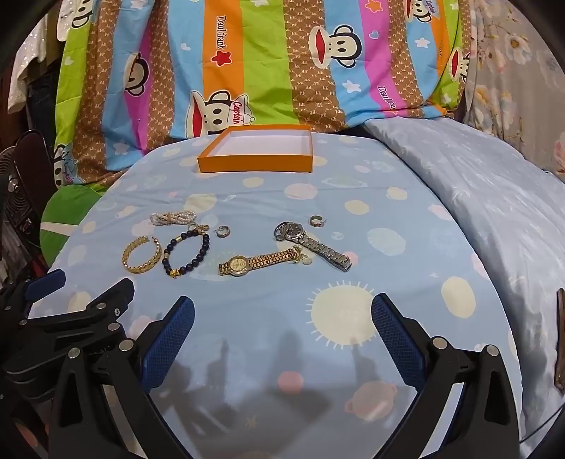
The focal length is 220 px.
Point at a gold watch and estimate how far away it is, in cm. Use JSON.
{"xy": [238, 265], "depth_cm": 21.7}
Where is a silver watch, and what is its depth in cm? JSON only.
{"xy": [291, 231], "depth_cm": 25.0}
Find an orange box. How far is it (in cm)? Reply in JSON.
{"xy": [275, 147], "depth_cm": 44.6}
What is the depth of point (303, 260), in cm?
22.5
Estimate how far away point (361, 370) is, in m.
0.14
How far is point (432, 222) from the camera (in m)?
0.26
